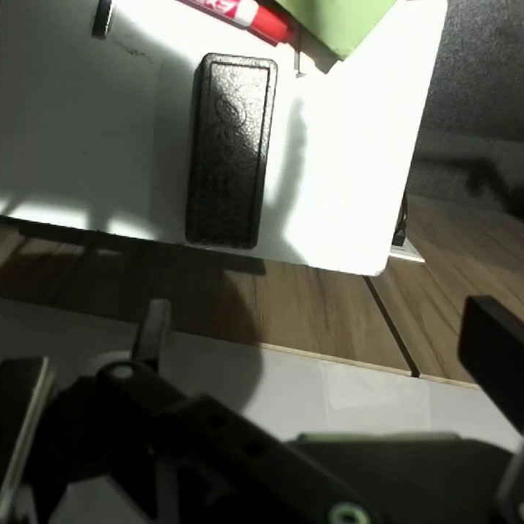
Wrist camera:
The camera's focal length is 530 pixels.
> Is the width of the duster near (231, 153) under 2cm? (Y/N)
N.
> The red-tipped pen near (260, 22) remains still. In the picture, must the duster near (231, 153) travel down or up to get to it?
Up.
